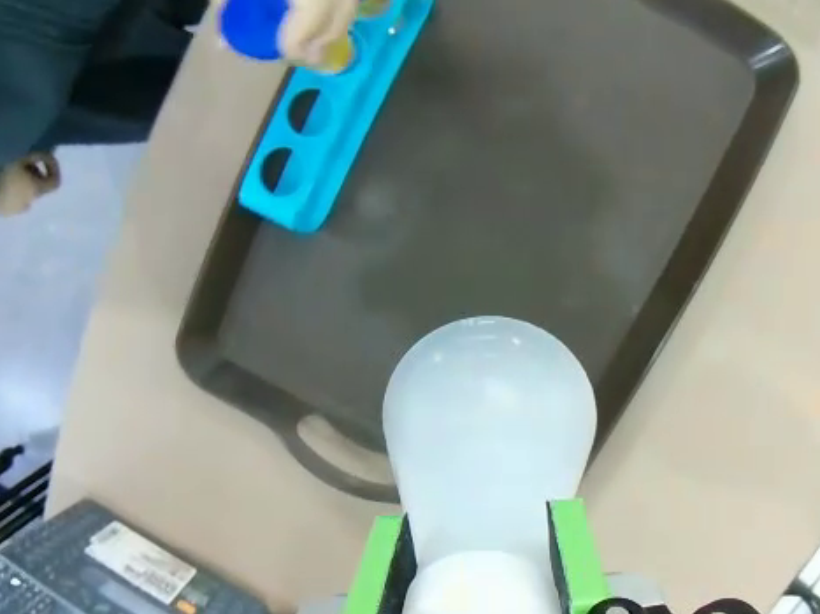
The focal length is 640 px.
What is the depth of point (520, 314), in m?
0.411
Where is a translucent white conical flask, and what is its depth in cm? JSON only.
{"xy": [490, 413], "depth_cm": 19.2}
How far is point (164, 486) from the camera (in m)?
0.487
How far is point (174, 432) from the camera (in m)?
0.472
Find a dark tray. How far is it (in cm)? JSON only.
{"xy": [571, 134], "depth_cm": 37.5}
